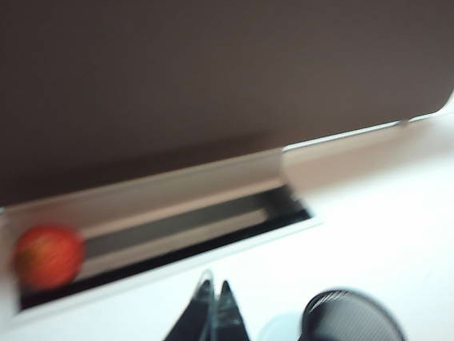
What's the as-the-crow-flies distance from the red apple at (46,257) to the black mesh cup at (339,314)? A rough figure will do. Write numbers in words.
twelve inches

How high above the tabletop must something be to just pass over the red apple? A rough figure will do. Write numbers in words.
two inches

